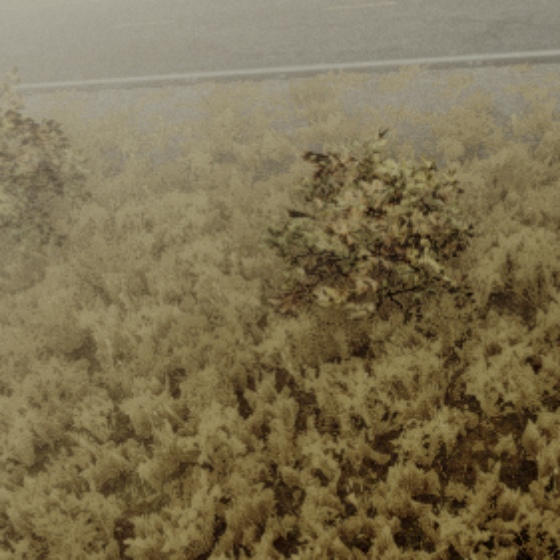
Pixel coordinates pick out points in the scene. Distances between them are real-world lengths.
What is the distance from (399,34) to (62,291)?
8839mm

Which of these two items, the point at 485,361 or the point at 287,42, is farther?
the point at 287,42

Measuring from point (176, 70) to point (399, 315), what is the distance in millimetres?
9455

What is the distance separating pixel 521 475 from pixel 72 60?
14015 millimetres

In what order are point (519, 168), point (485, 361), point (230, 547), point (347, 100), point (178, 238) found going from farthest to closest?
point (347, 100) > point (178, 238) > point (519, 168) > point (485, 361) > point (230, 547)

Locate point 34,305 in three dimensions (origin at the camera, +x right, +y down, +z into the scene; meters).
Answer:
(-2.95, 0.26, 8.36)

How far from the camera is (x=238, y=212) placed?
7736 millimetres

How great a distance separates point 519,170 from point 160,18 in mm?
12306

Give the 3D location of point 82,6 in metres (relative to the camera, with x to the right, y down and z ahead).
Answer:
(-6.05, -8.54, 19.90)

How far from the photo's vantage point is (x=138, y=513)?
19.2 feet

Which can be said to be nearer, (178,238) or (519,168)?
(519,168)

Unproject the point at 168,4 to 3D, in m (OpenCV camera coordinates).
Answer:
(-3.18, -8.00, 18.21)

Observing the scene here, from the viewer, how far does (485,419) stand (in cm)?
573

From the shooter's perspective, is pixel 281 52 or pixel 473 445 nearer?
pixel 473 445

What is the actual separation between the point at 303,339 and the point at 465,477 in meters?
1.97

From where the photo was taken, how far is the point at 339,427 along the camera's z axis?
604cm

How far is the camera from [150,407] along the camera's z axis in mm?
6342

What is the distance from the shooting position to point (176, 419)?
629cm

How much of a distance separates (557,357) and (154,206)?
598 cm

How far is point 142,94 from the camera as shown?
43.7 ft

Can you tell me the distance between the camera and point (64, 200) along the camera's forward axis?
9113mm

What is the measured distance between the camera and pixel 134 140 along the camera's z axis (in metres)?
10.8

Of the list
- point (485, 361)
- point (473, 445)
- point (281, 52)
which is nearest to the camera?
point (473, 445)
